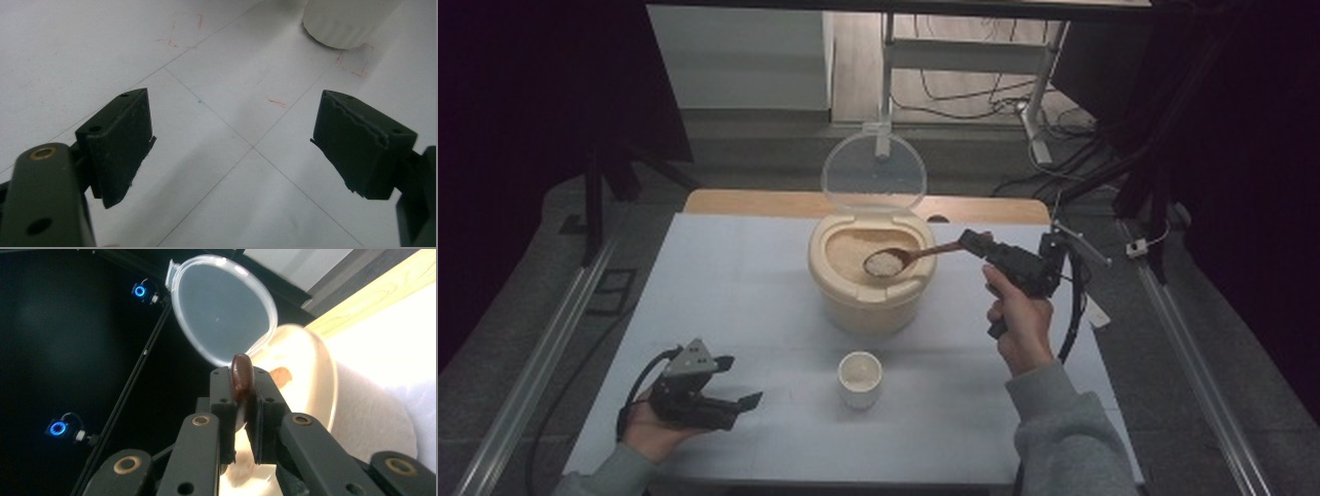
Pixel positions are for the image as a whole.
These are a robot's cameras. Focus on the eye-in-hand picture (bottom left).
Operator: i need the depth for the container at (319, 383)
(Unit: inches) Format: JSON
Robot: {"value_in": 6.4}
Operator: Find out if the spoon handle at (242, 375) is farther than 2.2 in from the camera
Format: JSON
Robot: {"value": true}
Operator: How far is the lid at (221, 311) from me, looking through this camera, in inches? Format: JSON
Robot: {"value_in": 10.0}
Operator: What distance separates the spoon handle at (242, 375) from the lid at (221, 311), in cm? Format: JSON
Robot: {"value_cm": 17.8}
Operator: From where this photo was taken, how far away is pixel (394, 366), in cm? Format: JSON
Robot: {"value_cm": 26.8}
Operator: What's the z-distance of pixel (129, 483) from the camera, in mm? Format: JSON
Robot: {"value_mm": 50}
